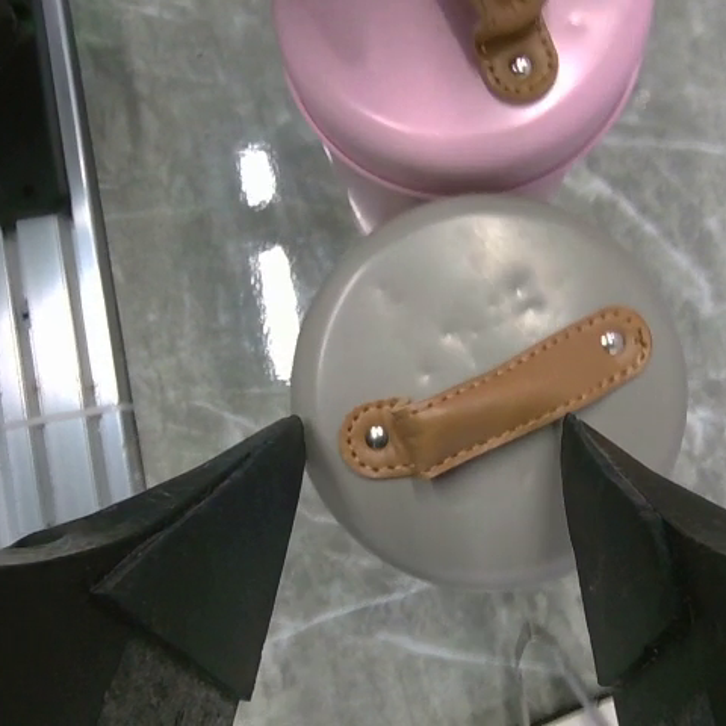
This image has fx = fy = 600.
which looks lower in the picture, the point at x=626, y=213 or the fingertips The fingertips are lower in the picture.
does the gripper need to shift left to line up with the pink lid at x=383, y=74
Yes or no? Yes.
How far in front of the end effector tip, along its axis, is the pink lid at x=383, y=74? Roughly 7.4 centimetres ahead of the tips.
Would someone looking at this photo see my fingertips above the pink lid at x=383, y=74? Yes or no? No.
